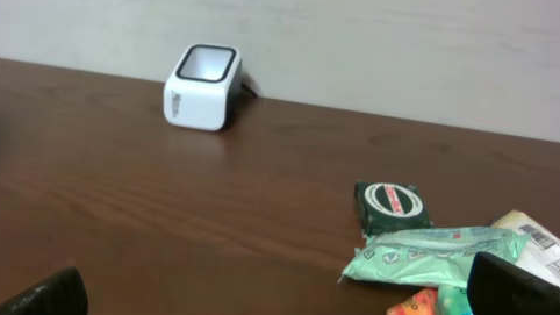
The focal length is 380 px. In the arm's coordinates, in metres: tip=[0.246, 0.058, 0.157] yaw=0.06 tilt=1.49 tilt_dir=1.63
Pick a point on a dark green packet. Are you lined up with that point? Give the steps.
Dark green packet: at (390, 207)
Spot straight below the gripper: below the image
Error right in the image ≈ 0.123 m
Error up in the image ≈ 0.225 m
Image right, in the arm's axes = (cos(yaw), sin(yaw)) = (cos(0.06), sin(0.06)) = (0.998, 0.060)
Image up, in the arm's axes = (-sin(yaw), cos(yaw)) = (-0.060, 0.998)
Move = error right * image right + error up * image up = 0.123 * (0.998, 0.060) + 0.225 * (-0.060, 0.998) = (0.109, 0.232) m
Target = tip + move = (0.246, 0.058) + (0.109, 0.232) = (0.355, 0.290) m
Length of the move = sqrt(0.109^2 + 0.232^2) = 0.256 m
Lined up (within 0.02 m)? 0.256 >= 0.02, so no
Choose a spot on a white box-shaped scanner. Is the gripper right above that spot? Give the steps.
White box-shaped scanner: at (205, 81)
Spot straight below the gripper: below the image
Error right in the image ≈ -0.082 m
Error up in the image ≈ 0.416 m
Image right, in the arm's axes = (cos(yaw), sin(yaw)) = (cos(0.06), sin(0.06)) = (0.998, 0.060)
Image up, in the arm's axes = (-sin(yaw), cos(yaw)) = (-0.060, 0.998)
Move = error right * image right + error up * image up = -0.082 * (0.998, 0.060) + 0.416 * (-0.060, 0.998) = (-0.107, 0.410) m
Target = tip + move = (0.246, 0.058) + (-0.107, 0.410) = (0.139, 0.468) m
Length of the move = sqrt((-0.107)^2 + 0.410^2) = 0.424 m
Lined up (within 0.02 m)? 0.424 >= 0.02, so no
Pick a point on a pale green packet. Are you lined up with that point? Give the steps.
Pale green packet: at (422, 257)
Spot straight below the gripper: below the image
Error right in the image ≈ 0.119 m
Error up in the image ≈ 0.141 m
Image right, in the arm's axes = (cos(yaw), sin(yaw)) = (cos(0.06), sin(0.06)) = (0.998, 0.060)
Image up, in the arm's axes = (-sin(yaw), cos(yaw)) = (-0.060, 0.998)
Move = error right * image right + error up * image up = 0.119 * (0.998, 0.060) + 0.141 * (-0.060, 0.998) = (0.110, 0.148) m
Target = tip + move = (0.246, 0.058) + (0.110, 0.148) = (0.356, 0.206) m
Length of the move = sqrt(0.110^2 + 0.148^2) = 0.184 m
Lined up (within 0.02 m)? 0.184 >= 0.02, so no
